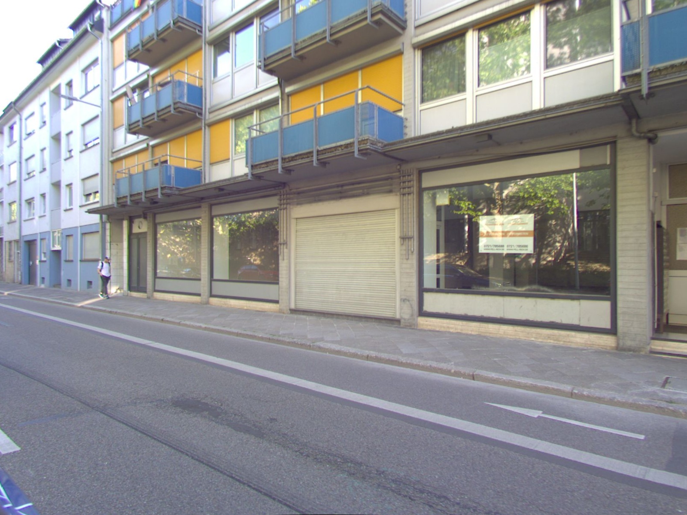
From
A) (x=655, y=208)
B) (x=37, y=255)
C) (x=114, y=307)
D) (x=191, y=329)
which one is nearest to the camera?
(x=655, y=208)

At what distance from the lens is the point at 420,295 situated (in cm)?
932

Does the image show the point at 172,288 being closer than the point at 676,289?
No

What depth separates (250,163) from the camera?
34.9ft

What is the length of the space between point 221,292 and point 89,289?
453 inches

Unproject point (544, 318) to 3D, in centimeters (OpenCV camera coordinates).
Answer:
(356, 105, 774)

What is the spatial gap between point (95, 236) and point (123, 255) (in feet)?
12.0

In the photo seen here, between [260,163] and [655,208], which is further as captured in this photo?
[260,163]

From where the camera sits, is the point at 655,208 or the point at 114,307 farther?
the point at 114,307

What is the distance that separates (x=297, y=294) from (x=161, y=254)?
8287 millimetres

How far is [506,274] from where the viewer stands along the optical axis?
13309mm

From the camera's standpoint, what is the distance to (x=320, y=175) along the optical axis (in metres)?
10.8

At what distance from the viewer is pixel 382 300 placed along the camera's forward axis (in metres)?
9.89

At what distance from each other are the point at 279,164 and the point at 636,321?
291 inches

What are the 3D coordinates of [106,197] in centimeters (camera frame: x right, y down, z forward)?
(-1105, -274, 1961)

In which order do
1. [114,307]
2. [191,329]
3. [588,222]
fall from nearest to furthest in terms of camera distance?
[191,329] → [114,307] → [588,222]

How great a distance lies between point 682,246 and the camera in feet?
27.7

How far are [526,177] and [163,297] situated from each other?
13667mm

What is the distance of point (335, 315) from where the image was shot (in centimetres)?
1075

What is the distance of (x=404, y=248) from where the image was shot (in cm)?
939

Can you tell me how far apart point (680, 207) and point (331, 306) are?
296 inches

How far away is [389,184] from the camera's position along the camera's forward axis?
383 inches

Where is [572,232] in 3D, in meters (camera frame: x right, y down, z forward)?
(10.46, -1.10, 20.01)
